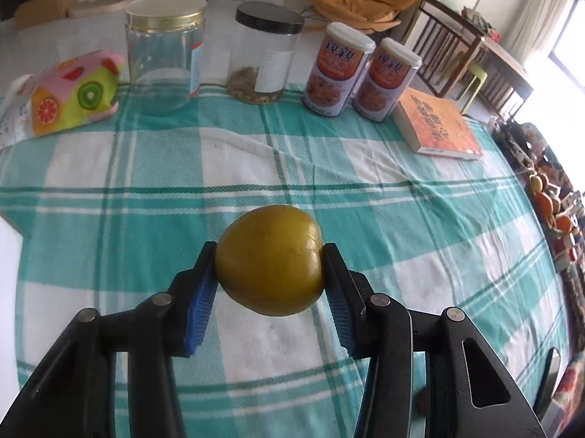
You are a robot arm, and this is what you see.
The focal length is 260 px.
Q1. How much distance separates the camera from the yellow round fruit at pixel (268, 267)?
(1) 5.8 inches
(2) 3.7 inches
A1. (2)

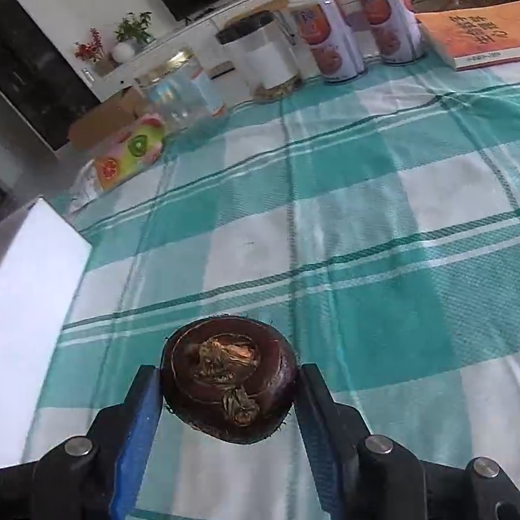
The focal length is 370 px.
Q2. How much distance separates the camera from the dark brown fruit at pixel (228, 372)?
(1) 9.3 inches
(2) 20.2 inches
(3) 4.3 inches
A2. (3)

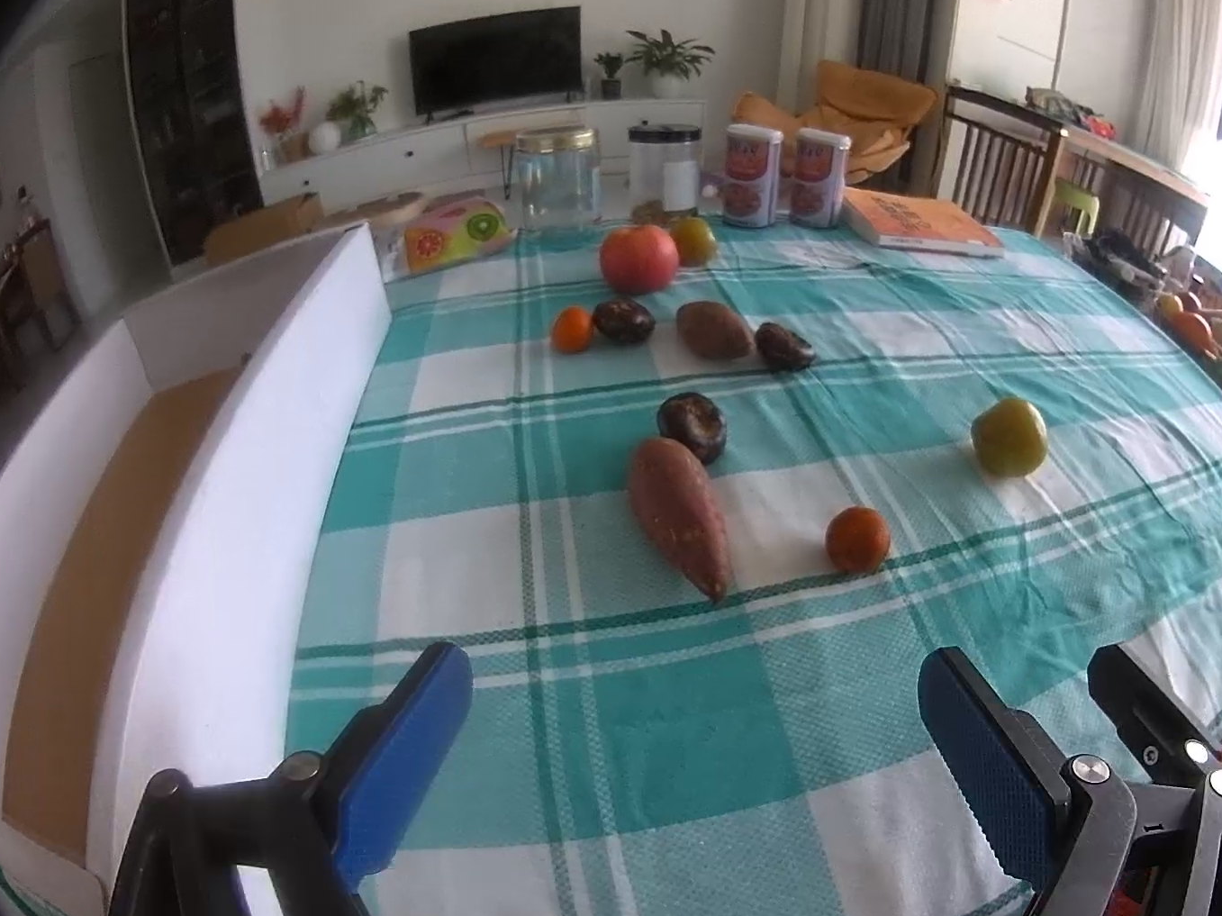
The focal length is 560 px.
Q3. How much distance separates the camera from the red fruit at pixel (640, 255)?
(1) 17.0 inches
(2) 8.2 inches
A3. (1)

